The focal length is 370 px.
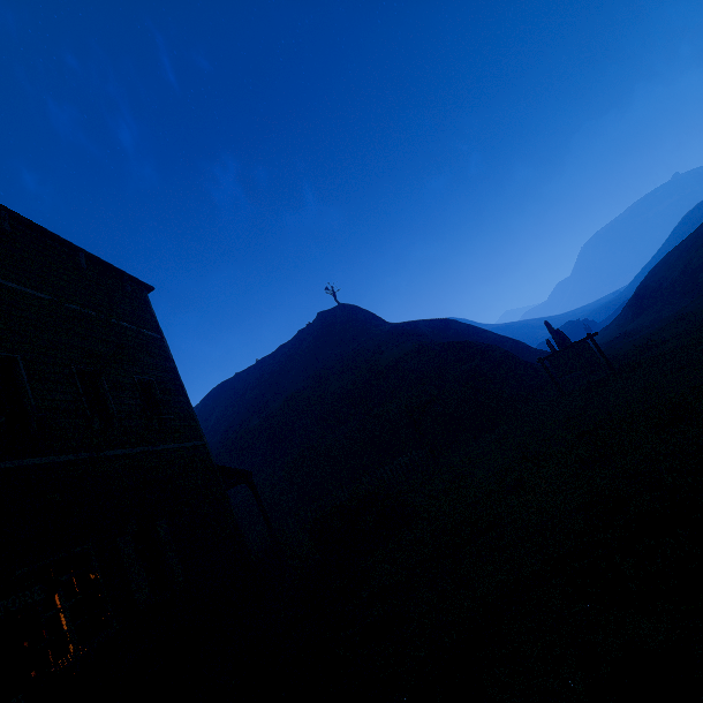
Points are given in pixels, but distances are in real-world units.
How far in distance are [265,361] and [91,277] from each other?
148ft

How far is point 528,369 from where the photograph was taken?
81.9 feet

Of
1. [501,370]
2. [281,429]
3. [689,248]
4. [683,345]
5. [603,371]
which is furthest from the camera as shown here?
[689,248]

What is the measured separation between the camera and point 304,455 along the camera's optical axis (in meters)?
22.8

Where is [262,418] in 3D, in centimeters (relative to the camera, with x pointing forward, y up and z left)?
(3471, -638, 845)

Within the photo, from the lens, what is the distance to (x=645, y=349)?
20.1 meters

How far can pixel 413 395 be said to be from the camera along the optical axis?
22.7 m

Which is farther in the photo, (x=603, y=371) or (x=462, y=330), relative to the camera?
(x=462, y=330)

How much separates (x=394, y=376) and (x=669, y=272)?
127 ft

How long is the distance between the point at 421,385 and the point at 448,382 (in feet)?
8.25

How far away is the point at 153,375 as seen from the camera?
441 inches

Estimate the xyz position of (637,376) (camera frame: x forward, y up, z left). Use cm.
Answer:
(1457, -98, -1126)

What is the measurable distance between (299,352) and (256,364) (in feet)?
33.1

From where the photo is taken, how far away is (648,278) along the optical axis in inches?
1897

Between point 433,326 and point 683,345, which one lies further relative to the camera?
point 433,326

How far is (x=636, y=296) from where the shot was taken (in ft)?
138

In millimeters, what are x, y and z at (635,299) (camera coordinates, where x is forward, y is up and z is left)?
(42101, 5935, -32197)

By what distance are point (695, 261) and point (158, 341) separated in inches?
1837

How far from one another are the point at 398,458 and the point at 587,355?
1034cm

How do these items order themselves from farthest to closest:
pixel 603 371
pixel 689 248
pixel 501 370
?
pixel 689 248 > pixel 501 370 > pixel 603 371

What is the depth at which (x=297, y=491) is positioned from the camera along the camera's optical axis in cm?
2097

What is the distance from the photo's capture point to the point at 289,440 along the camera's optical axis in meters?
29.0

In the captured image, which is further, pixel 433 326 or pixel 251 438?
pixel 433 326
